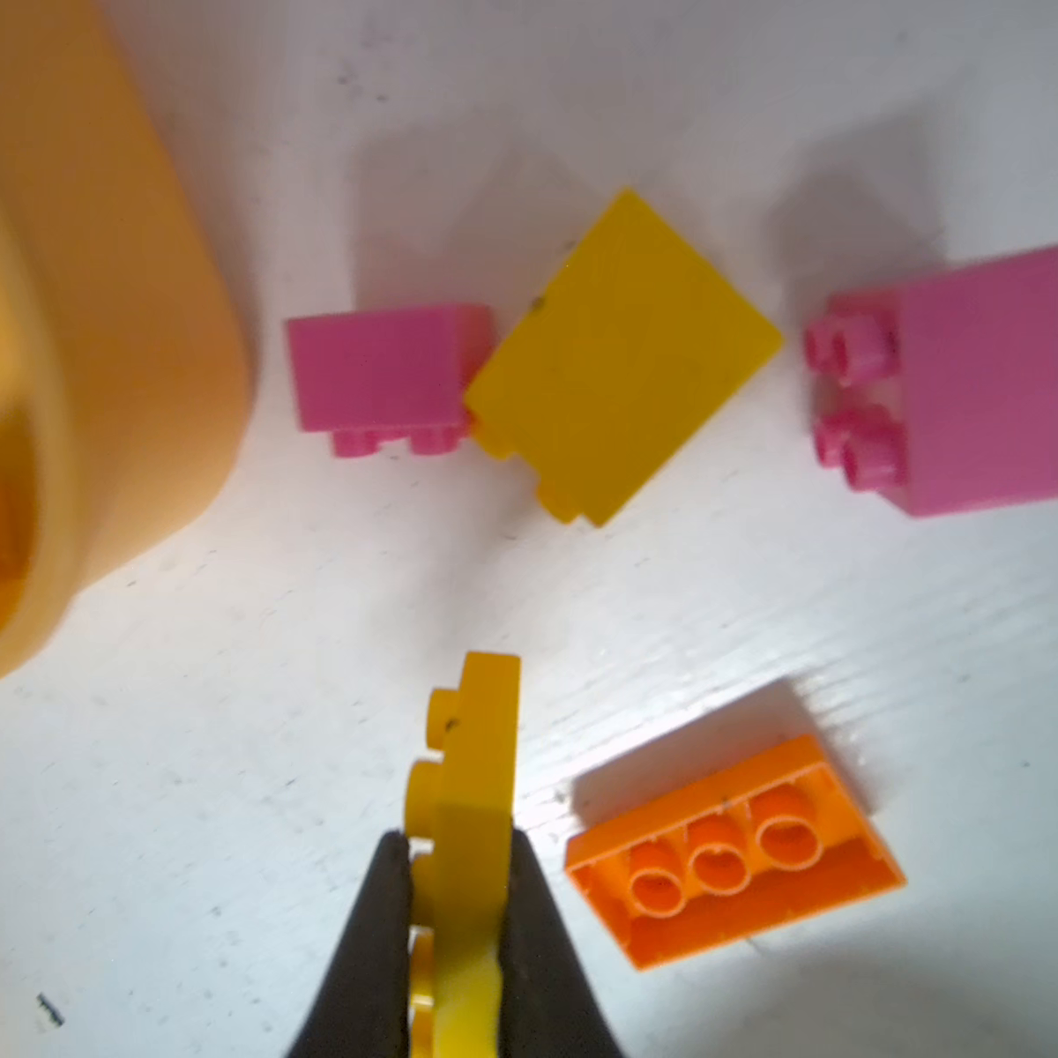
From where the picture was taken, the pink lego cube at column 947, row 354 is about 81 millimetres away.
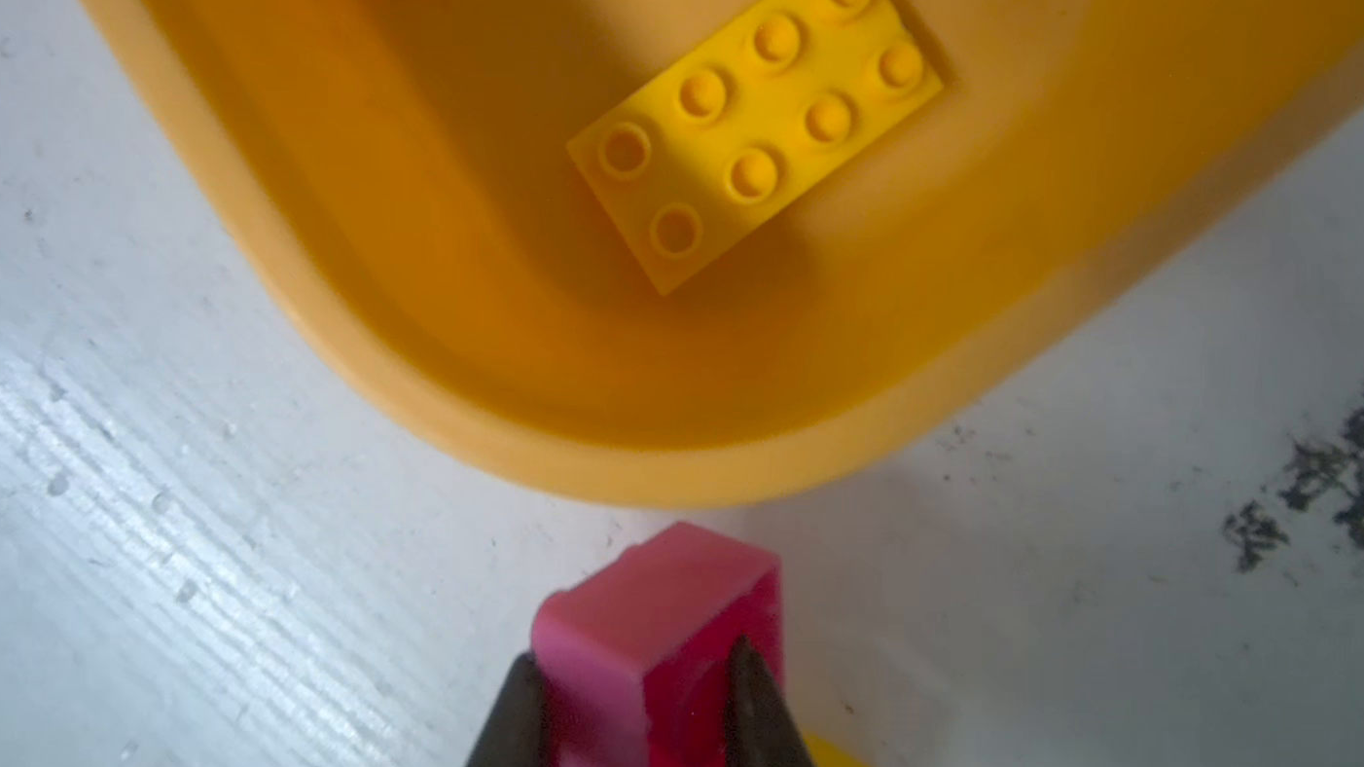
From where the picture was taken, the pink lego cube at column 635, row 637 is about 80 millimetres away.
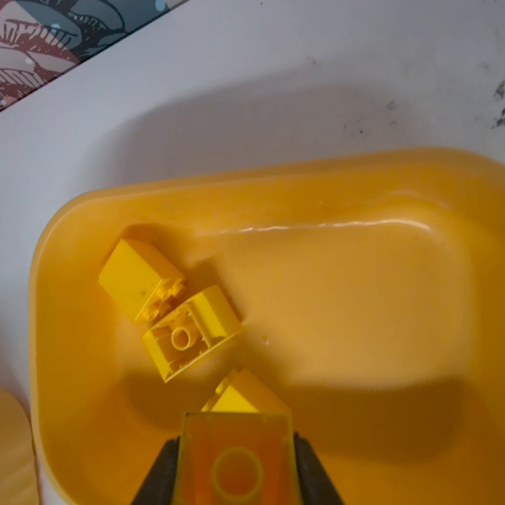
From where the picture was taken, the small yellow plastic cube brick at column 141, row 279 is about 194 millimetres away.
